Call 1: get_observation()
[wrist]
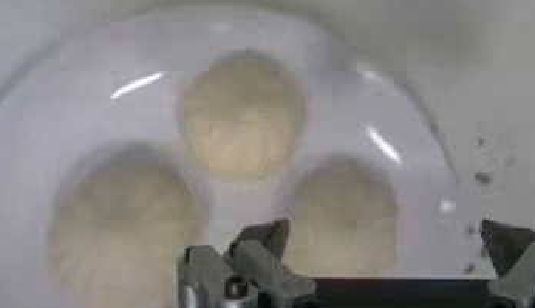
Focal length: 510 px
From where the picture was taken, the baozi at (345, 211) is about 347 mm away.
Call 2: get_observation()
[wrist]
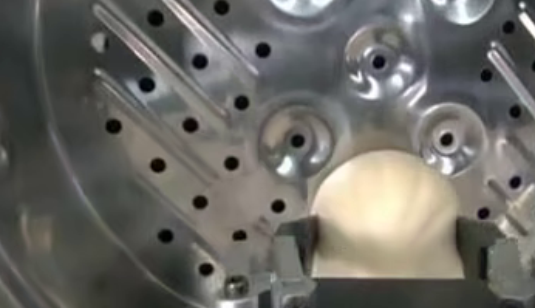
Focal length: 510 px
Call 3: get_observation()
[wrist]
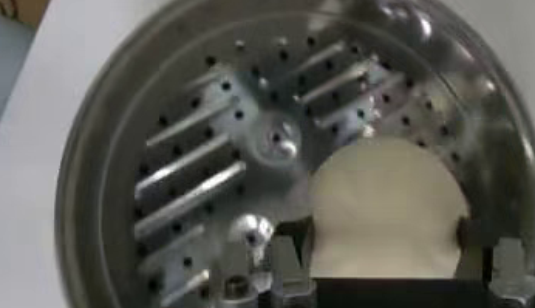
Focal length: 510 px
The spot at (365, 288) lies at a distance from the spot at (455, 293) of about 28 mm.
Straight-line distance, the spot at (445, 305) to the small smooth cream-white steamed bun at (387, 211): 79 mm.
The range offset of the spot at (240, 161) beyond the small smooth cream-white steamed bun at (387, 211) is 148 mm.
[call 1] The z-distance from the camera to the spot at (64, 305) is 325 mm.
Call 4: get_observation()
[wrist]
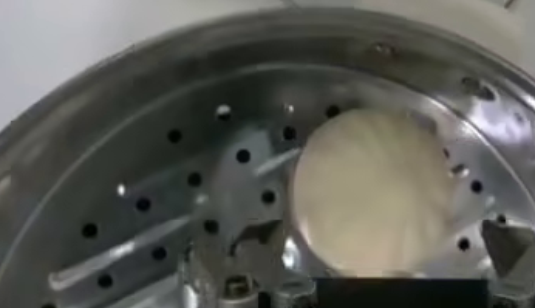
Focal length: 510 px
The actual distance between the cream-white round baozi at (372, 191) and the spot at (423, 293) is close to 64 mm.
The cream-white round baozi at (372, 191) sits 212 mm from the camera.
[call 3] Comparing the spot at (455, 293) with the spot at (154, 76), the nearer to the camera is the spot at (455, 293).
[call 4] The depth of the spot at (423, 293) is 154 mm.
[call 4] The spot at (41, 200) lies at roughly 225 mm from the camera.
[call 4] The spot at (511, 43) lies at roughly 206 mm from the camera.
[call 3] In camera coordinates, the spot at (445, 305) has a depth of 149 mm.
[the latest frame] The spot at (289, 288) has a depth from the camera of 152 mm.
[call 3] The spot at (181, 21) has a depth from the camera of 330 mm.
